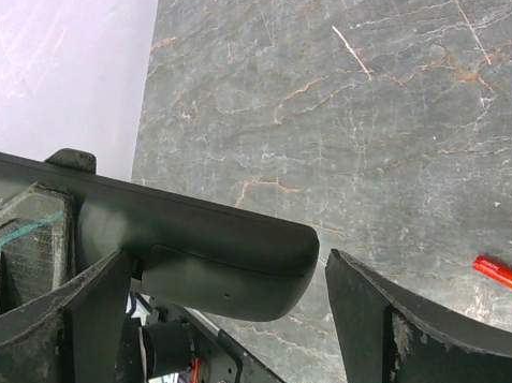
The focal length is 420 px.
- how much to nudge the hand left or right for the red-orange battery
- 16.8 cm right
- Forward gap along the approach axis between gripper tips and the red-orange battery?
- ~5.2 cm
